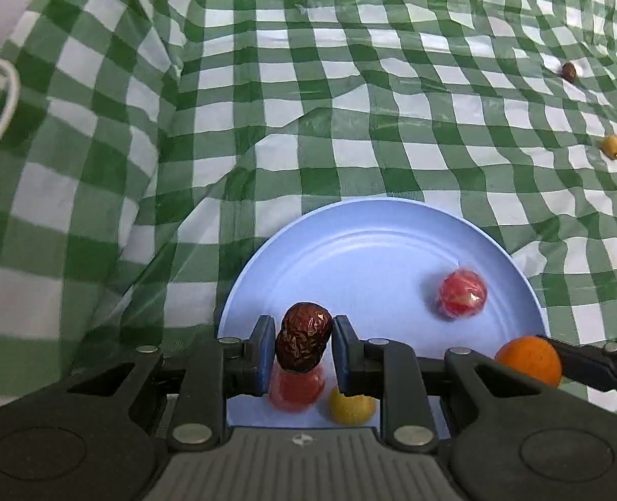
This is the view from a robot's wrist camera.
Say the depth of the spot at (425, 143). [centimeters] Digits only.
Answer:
29.8
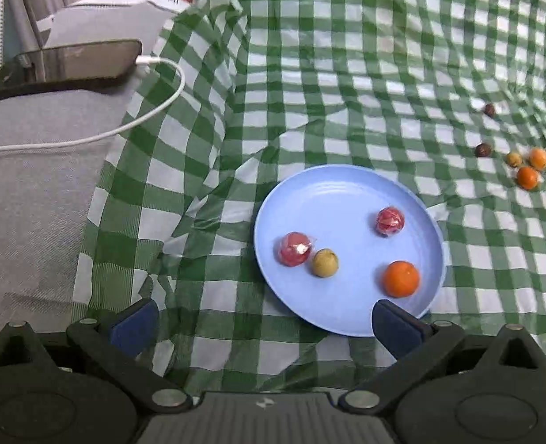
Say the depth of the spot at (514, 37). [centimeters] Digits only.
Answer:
49.9
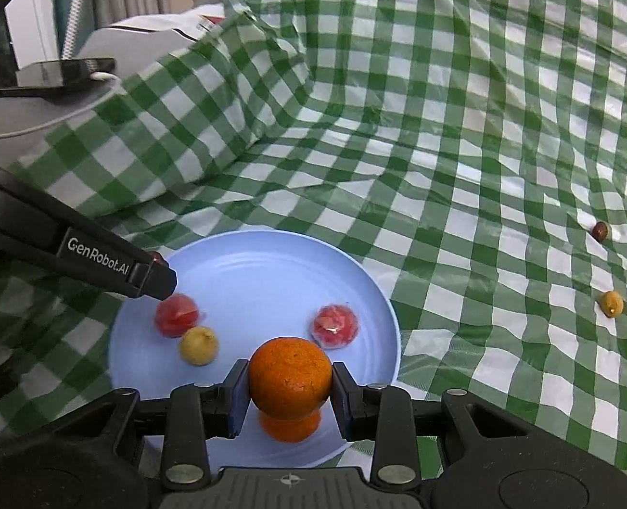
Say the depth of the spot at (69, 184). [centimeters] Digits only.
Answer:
24.2
